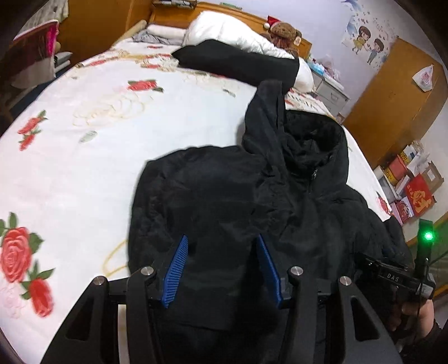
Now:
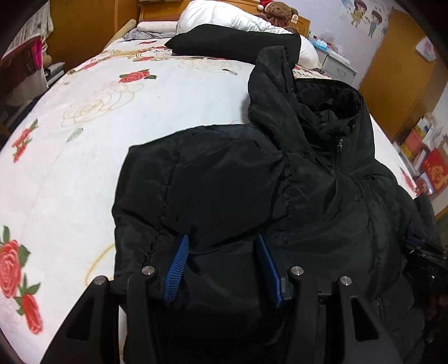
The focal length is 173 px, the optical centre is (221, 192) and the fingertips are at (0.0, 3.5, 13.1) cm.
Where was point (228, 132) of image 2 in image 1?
[224, 153]
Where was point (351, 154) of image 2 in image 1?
[324, 181]
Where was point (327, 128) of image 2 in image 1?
[305, 160]
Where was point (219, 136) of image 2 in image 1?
[217, 156]
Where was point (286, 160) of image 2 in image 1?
[269, 183]
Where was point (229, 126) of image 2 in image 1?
[225, 149]
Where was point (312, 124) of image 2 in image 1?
[293, 155]
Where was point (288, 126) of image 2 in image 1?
[273, 156]
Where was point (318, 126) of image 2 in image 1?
[297, 158]
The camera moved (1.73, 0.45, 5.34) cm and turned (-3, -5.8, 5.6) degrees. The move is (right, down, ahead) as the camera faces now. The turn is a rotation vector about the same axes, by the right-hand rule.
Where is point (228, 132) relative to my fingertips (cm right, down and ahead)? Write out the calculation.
Same point in image 1: (224, 153)
Lens distortion: too large to triangulate
Estimated depth: about 17.8 cm
Right of the camera: about 0.8 cm
Down from the camera: about -6.4 cm
Offset = (right, down, depth) - fingertips = (0.8, -6.4, 17.8) - (0.0, 3.5, 13.1) = (0.8, -9.9, 4.7) cm
Between the fingers? no
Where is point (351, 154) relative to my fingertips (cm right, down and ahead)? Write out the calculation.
Same point in image 1: (324, 181)
Lens distortion: too large to triangulate
Estimated depth: about 19.7 cm
Right of the camera: about 19.2 cm
Down from the camera: about -5.5 cm
Offset = (right, down, depth) - fingertips = (19.2, -5.5, 19.7) - (0.0, 3.5, 13.1) = (19.2, -9.0, 6.6) cm
Between the fingers? no
